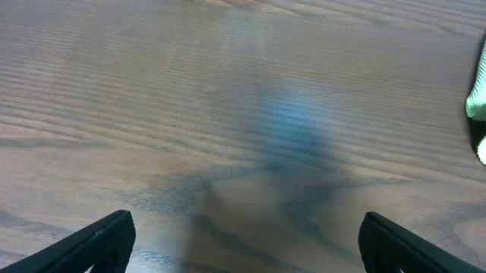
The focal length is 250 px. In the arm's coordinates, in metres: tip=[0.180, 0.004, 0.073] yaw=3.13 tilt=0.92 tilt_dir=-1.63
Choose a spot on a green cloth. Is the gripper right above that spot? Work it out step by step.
Green cloth: pixel (473, 107)
Going straight down, the gripper lands at: (235, 239)
Offset right in the image ≈ 0.221 m
Offset up in the image ≈ 0.117 m
Image right, in the arm's axes = (cos(yaw), sin(yaw)) = (cos(3.13), sin(3.13)) = (-1.000, 0.012)
Image up, in the arm's axes = (-sin(yaw), cos(yaw)) = (-0.012, -1.000)
Move = offset right × image right + offset up × image up = 0.221 × (-1.000, 0.012) + 0.117 × (-0.012, -1.000) = (-0.222, -0.114) m
Target = tip + move = (0.180, 0.004) + (-0.222, -0.114) = (-0.042, -0.110) m
Distance to move = √((-0.222)² + (-0.114)²) = 0.250 m
Lined up (within 0.02 m)? 0.250 ≥ 0.02, so no
